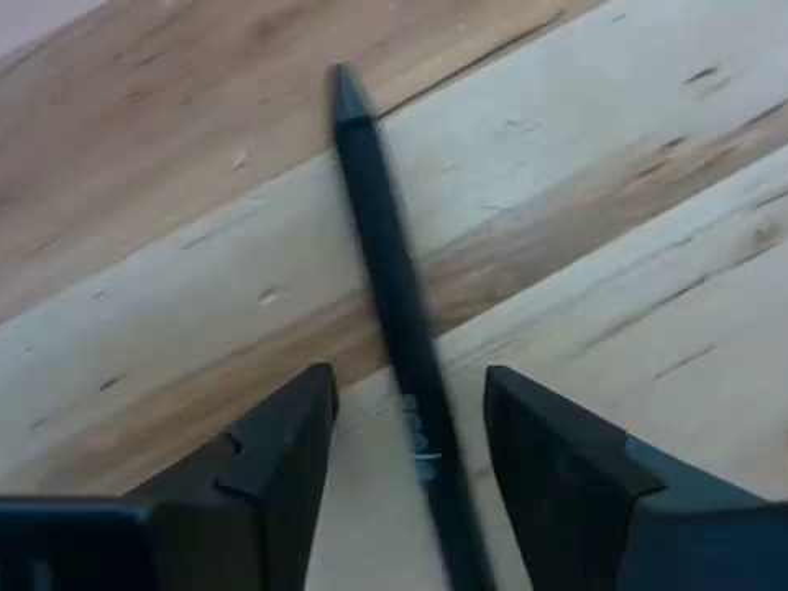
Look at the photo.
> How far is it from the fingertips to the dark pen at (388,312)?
0.018 m
